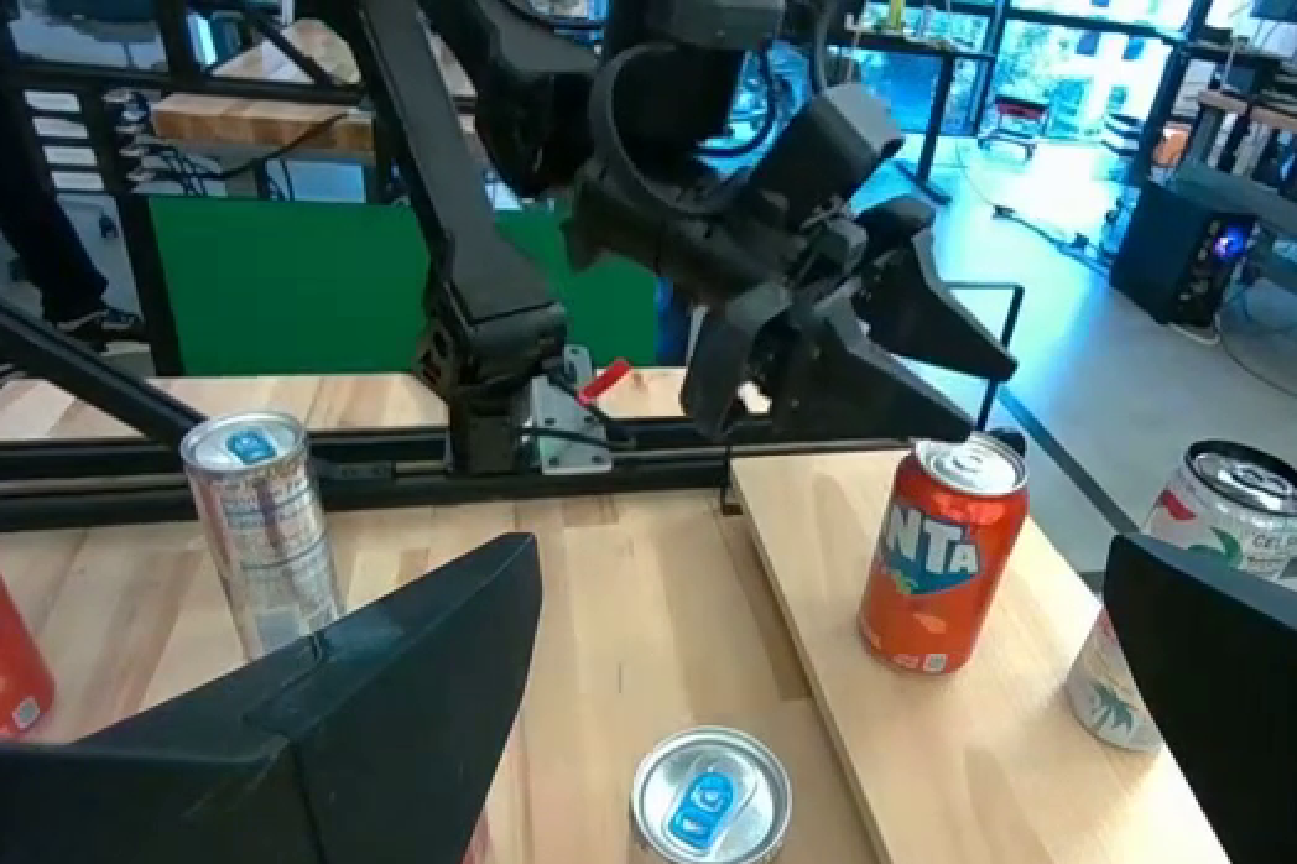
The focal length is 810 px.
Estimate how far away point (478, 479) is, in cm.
57.0
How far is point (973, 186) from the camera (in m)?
4.559
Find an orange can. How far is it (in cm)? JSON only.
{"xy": [956, 506], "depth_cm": 37.4}
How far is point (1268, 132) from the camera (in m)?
3.337
